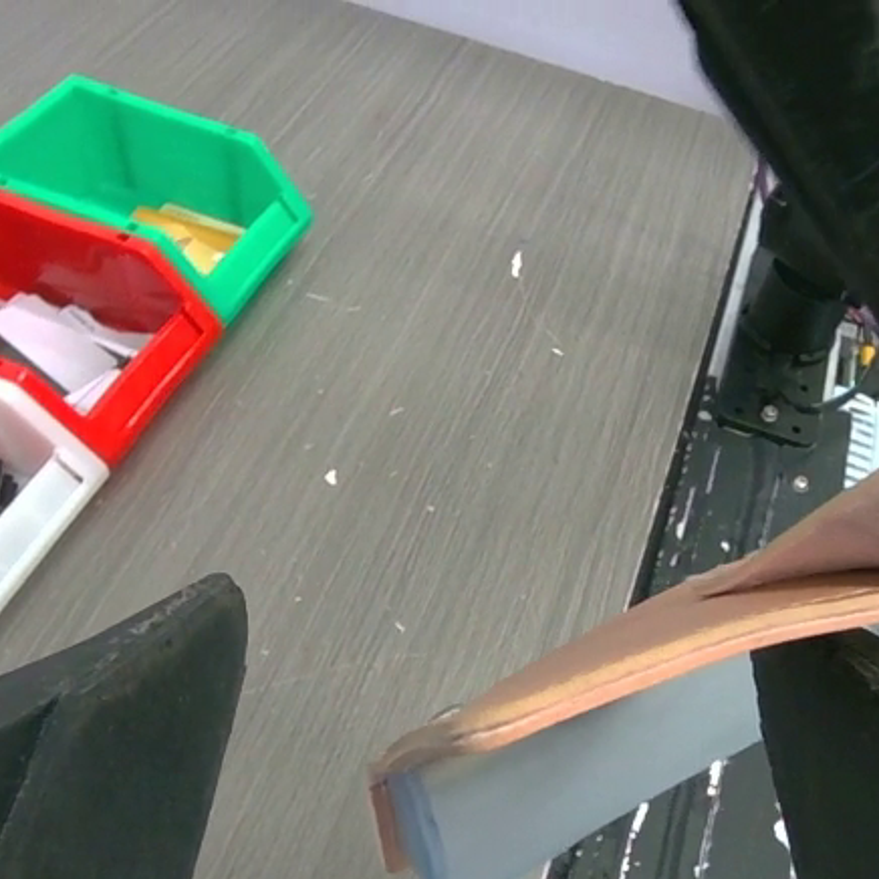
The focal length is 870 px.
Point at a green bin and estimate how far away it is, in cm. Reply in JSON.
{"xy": [101, 152], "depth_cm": 61.0}
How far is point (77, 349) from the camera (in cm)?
53.7
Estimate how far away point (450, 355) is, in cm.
59.3
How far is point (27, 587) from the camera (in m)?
0.460
